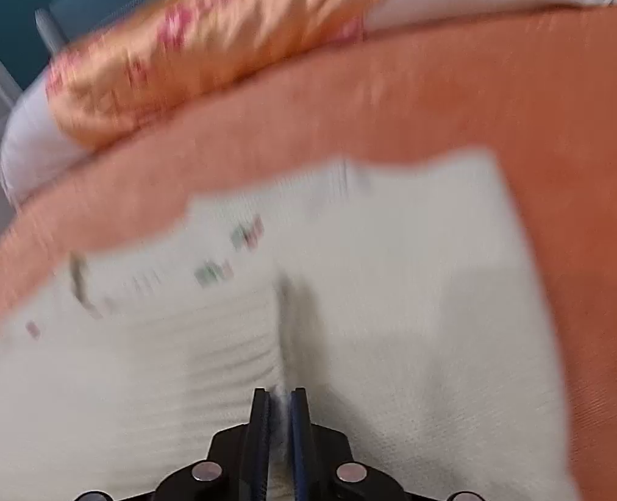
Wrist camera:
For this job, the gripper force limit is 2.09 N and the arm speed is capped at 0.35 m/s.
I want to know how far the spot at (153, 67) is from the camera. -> 22.3 inches
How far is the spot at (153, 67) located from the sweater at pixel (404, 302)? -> 24.7 inches
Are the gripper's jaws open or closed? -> Nearly closed
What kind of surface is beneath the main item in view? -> It is a soft, orange fabric surface that looks like a bed cover.
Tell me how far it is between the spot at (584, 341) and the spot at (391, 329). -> 3.0 inches
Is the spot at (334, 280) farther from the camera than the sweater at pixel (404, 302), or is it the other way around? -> the spot at (334, 280)
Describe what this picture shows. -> A black gripper is positioned over a white garment or cloth with small coloured marks, lying on an orange cover with an orange and white floral pillow behind it.
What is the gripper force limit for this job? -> 2.09 N
